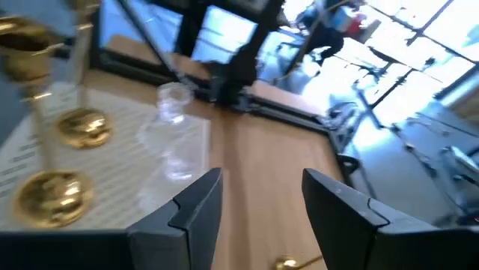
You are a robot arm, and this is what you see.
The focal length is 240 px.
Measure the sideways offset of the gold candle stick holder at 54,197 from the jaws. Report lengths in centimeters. left: 20.0
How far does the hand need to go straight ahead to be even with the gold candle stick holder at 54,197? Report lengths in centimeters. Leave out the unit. 10.6
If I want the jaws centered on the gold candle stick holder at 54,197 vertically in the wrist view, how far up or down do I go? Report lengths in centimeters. down: 8.5
